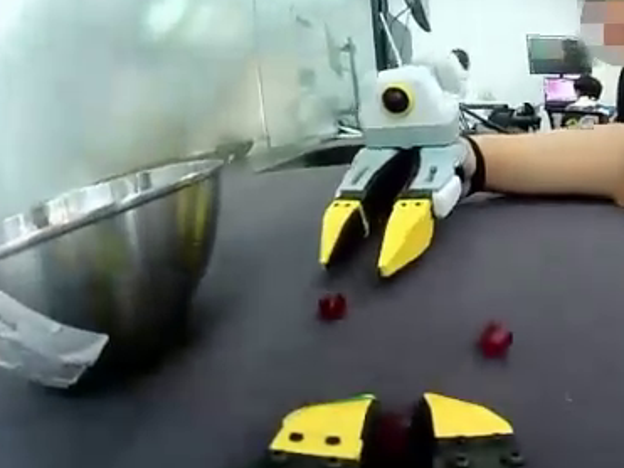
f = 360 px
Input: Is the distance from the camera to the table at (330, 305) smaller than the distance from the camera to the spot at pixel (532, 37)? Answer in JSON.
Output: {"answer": true}
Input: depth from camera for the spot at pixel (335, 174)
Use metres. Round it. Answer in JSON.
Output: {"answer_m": 0.69}
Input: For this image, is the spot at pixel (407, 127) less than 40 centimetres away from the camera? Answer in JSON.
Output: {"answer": true}
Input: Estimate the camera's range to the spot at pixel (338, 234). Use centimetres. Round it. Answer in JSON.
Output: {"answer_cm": 23}
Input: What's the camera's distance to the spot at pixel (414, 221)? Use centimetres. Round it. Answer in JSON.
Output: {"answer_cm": 21}
